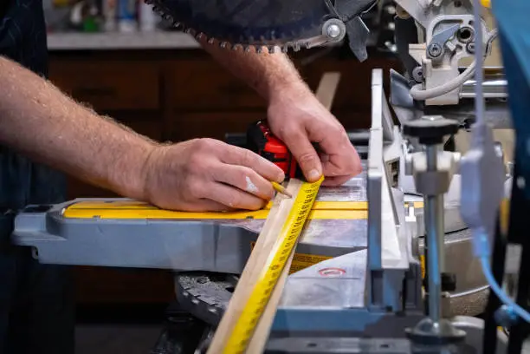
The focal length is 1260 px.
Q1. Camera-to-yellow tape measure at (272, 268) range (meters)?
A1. Around 1.48 m.

